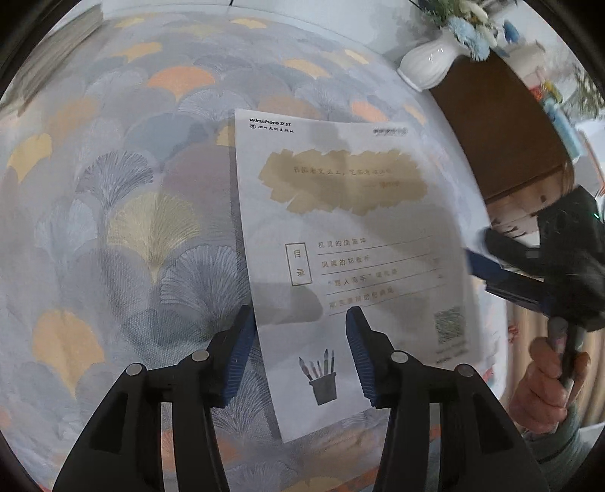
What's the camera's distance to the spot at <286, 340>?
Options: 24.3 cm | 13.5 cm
13.5 cm
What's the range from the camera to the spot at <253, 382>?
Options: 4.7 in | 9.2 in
4.7 in
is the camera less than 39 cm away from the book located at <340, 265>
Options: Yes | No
Yes
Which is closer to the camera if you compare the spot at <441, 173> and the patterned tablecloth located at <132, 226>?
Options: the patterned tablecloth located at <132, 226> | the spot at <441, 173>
the patterned tablecloth located at <132, 226>
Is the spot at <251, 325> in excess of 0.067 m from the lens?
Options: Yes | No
Yes
